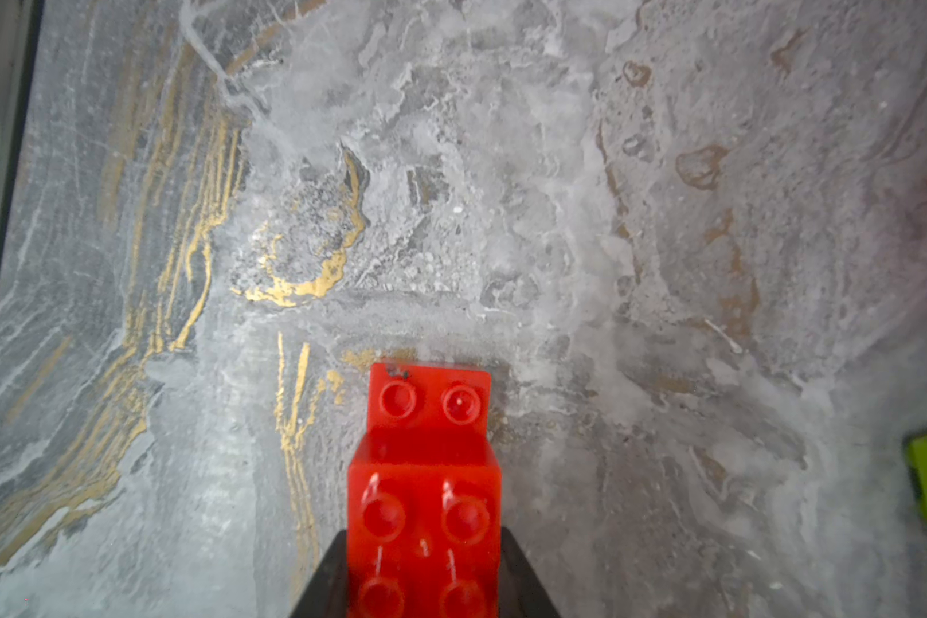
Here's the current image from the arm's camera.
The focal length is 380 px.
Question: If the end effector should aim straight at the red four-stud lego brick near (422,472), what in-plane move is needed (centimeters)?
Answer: Left by 0.1 cm, up by 2.7 cm.

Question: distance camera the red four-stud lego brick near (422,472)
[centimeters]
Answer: 8.1 cm.

